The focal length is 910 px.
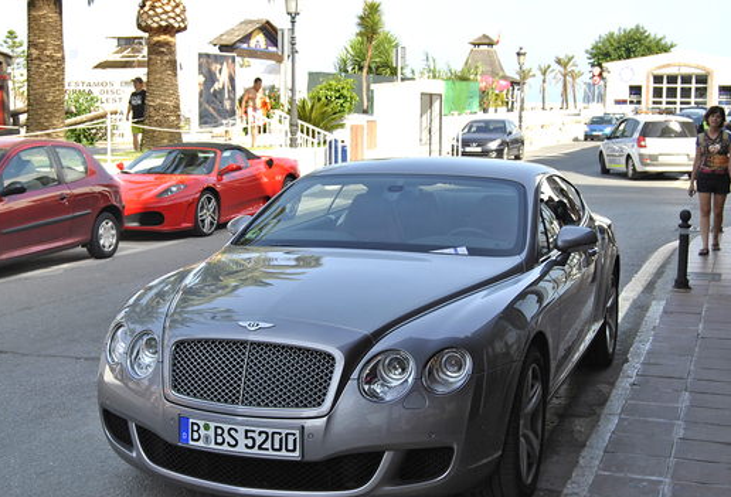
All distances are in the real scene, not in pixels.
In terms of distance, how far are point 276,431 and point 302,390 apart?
0.59 ft

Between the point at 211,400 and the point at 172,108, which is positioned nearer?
the point at 211,400

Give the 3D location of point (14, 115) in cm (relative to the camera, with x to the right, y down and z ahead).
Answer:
(-1034, -393, 2651)

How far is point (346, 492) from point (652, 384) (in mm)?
2970

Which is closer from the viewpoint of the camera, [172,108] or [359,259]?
[359,259]

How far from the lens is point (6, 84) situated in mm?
23721

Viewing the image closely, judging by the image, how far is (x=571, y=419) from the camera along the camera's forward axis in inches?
207

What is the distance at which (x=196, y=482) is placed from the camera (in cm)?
361

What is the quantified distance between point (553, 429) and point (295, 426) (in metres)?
2.17

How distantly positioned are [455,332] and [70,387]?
10.3 feet

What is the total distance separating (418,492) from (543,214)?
208 centimetres

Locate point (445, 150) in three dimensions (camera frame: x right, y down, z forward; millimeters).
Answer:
(2885, -3529, 33025)

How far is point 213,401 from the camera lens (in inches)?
138

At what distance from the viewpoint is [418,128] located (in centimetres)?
2983

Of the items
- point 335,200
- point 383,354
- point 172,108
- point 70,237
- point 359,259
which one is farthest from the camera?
point 172,108

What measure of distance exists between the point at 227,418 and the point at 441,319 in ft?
3.06

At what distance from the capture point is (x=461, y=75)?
61946 millimetres

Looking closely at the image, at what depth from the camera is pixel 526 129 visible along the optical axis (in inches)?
1783

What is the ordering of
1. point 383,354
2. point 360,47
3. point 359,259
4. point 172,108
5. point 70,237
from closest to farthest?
point 383,354 → point 359,259 → point 70,237 → point 172,108 → point 360,47

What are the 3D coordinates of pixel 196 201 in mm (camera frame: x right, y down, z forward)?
(-2487, -687, 13286)

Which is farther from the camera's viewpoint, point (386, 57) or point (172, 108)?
point (386, 57)

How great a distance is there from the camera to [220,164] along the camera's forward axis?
558 inches

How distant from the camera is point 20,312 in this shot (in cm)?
812
